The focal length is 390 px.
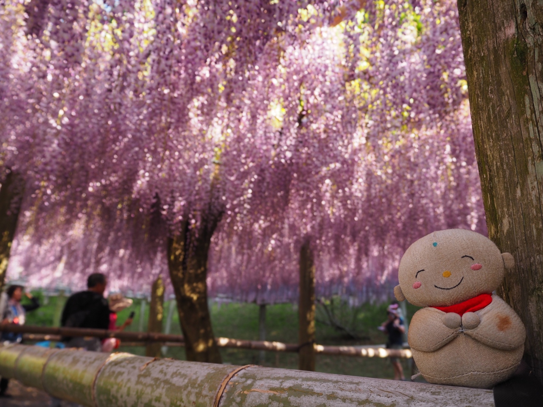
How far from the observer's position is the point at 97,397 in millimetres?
2025

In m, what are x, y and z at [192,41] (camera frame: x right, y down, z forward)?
(-0.70, -1.44, 3.41)

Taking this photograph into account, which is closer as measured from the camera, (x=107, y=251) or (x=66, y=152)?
(x=66, y=152)

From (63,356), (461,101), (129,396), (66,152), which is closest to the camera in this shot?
(129,396)

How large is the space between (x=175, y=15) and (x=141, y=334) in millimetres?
4175

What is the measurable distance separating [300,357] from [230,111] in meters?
3.95

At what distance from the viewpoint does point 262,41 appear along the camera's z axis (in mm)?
3215

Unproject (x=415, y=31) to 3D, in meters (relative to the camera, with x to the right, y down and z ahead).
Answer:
(1.65, -1.96, 4.39)

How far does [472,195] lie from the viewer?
6.08m

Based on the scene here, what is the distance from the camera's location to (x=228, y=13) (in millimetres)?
2959

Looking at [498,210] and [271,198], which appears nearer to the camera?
[498,210]

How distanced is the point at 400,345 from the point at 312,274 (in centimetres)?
253

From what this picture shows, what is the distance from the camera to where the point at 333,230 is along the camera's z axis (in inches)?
257

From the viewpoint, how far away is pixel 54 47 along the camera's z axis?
427cm

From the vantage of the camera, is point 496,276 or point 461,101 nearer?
point 496,276

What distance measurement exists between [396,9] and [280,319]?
1403 cm

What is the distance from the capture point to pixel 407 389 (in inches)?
41.6

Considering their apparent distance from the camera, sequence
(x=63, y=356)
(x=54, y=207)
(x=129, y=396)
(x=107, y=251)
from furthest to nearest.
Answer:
1. (x=107, y=251)
2. (x=54, y=207)
3. (x=63, y=356)
4. (x=129, y=396)

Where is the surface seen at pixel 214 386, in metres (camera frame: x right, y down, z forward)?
(-0.20, 0.65, 1.37)

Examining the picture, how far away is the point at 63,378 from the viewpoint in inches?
100

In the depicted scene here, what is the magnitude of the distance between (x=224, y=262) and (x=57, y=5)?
6.64 meters

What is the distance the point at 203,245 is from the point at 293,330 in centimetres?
1085

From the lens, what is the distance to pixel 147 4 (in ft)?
14.5
